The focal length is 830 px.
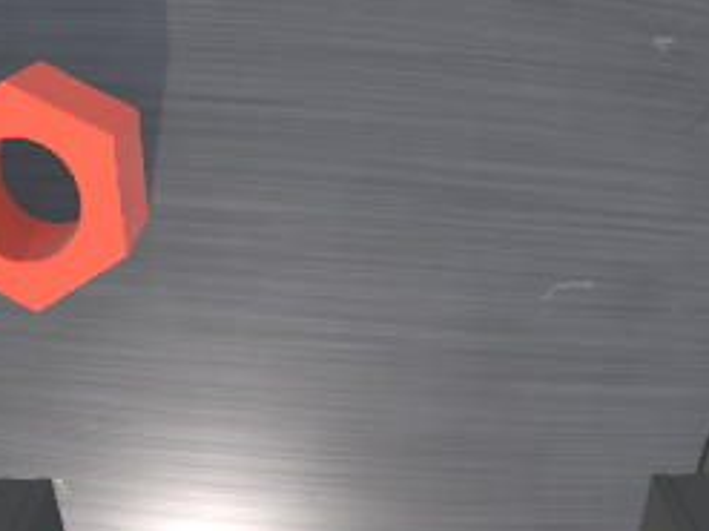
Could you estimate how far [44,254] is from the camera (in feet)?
0.490

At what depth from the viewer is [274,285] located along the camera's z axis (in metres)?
0.171

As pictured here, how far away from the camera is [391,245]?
0.552 feet

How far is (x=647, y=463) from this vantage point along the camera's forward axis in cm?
19.4

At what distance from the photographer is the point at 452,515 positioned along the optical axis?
0.649ft

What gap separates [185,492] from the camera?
193 mm
